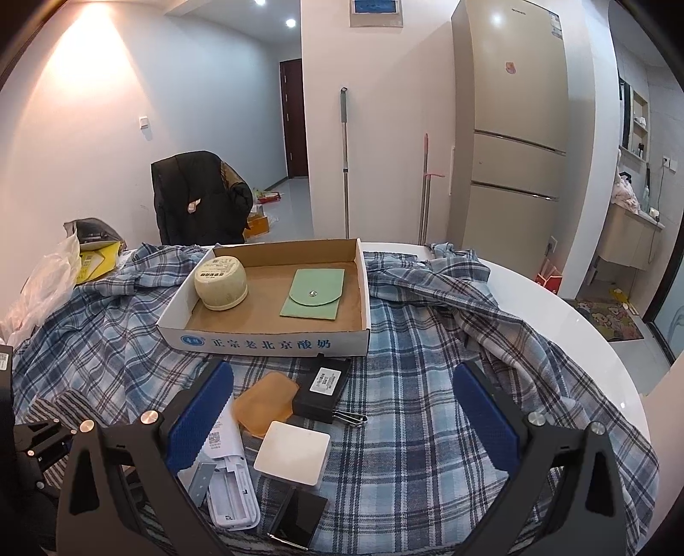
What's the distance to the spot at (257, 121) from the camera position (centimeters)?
302.5 centimeters.

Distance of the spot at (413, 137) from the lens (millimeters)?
1389 millimeters.

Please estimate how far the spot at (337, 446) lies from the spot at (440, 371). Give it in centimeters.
12.4 centimeters.

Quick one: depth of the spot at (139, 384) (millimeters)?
217 millimeters.

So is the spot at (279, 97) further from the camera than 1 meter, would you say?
Yes.

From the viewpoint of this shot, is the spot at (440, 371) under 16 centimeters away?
No.

